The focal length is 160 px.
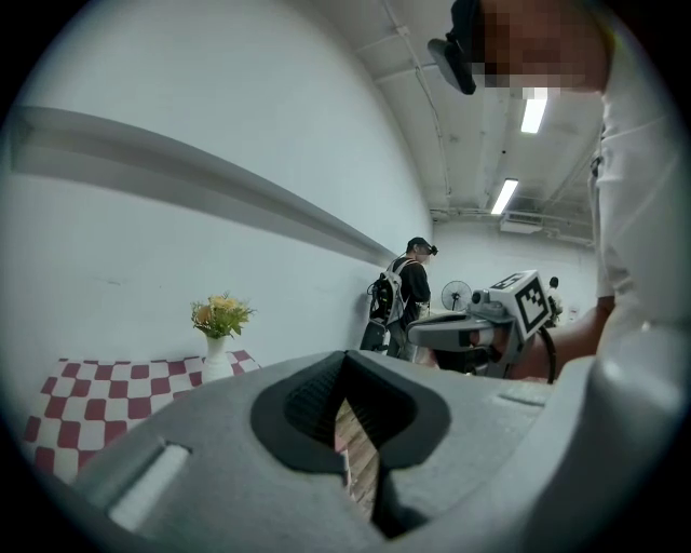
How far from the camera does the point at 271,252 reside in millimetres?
746

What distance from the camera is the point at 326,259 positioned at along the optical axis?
107.9cm

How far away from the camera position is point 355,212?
1.014 m

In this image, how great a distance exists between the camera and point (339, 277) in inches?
47.74

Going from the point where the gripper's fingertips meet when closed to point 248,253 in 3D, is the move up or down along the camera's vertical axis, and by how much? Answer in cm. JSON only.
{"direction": "up", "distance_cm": 14.9}

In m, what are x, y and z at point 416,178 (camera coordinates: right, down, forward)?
(1.170, -1.604, 2.361)

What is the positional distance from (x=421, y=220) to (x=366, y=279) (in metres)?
2.061

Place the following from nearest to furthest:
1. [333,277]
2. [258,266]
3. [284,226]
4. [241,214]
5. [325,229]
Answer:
[241,214] < [258,266] < [284,226] < [325,229] < [333,277]

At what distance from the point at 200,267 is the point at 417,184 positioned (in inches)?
119.73

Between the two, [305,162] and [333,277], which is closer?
[305,162]

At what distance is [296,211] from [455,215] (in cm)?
436.6

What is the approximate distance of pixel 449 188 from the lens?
2.480m

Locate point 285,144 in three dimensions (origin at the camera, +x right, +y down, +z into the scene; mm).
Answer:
(-247, -539, 542)

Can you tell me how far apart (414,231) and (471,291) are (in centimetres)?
277.2

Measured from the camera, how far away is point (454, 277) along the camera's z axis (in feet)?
12.803

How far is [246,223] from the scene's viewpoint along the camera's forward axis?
0.627 meters

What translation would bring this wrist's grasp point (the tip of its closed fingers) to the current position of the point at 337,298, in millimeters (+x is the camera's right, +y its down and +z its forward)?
(-72, 126, 1114)

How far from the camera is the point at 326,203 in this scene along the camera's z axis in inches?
31.12

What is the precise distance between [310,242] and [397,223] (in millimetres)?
1157

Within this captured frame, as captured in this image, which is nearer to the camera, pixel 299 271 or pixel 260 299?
pixel 260 299

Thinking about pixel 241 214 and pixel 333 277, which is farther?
pixel 333 277

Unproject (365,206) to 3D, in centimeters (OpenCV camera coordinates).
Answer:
(14.0, -48.8, 110.9)

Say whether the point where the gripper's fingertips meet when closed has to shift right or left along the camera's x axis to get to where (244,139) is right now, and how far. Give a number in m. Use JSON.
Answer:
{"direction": "left", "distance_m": 0.356}

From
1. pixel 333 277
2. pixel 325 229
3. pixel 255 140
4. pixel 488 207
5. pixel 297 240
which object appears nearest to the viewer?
pixel 255 140

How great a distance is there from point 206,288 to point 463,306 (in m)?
4.626

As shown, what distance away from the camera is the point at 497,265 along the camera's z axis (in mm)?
3360

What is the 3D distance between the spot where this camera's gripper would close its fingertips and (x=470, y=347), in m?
0.154
